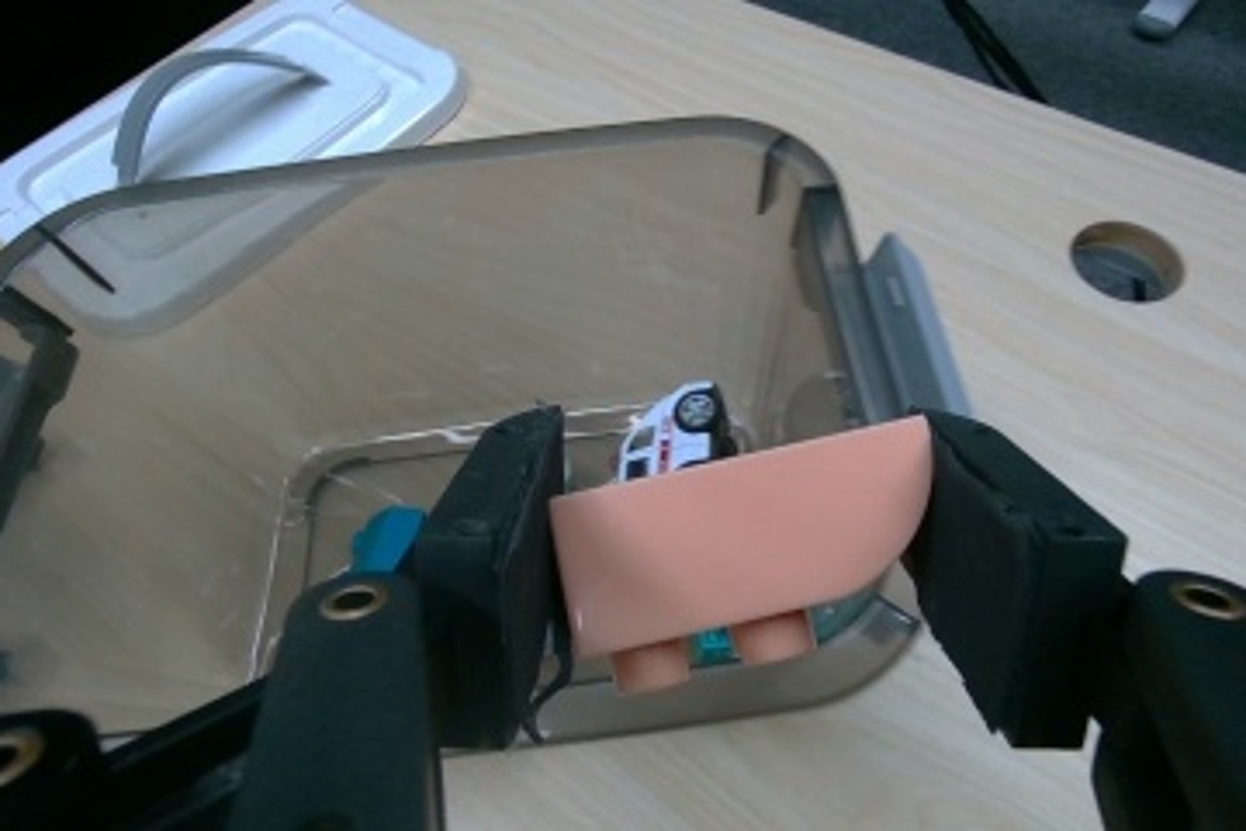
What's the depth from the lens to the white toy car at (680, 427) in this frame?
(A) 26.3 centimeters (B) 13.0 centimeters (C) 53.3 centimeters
A
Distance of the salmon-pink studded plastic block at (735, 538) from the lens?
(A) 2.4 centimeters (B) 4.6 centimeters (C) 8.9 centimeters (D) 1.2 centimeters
C
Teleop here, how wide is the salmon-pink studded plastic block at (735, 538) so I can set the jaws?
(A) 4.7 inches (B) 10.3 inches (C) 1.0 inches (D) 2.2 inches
C
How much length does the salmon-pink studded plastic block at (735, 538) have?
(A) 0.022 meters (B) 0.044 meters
B
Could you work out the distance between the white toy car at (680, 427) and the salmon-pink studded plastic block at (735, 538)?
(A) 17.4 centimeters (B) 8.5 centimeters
A
